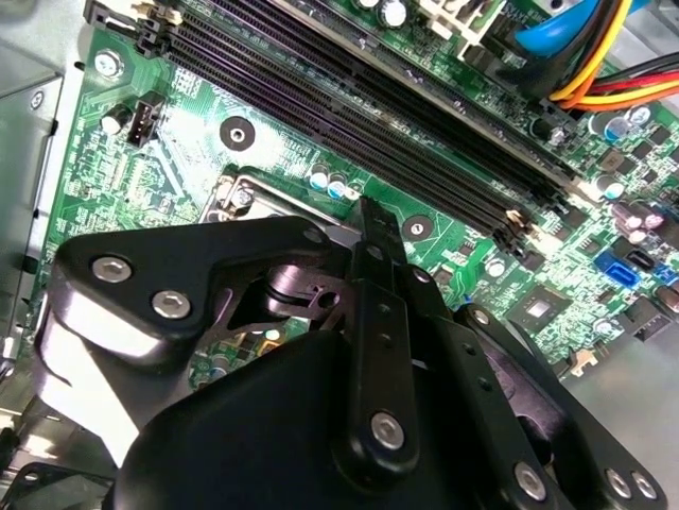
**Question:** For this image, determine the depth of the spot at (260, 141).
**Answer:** 14.5cm

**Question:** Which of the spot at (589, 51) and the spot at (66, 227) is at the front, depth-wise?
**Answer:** The spot at (589, 51)

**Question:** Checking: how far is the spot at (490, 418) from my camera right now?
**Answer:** 7.6cm

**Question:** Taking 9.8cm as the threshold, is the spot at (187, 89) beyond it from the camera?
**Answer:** Yes

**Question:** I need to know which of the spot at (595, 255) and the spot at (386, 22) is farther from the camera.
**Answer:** The spot at (595, 255)

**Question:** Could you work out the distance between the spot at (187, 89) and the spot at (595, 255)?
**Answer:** 16.9cm

